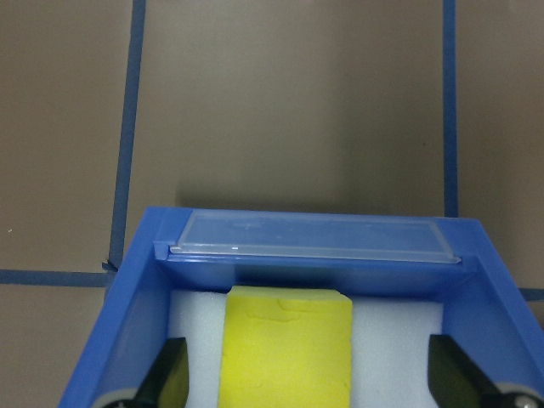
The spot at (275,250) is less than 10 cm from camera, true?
no
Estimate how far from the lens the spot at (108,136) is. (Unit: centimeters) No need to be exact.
30
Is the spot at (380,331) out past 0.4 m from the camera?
no
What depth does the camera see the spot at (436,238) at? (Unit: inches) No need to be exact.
9
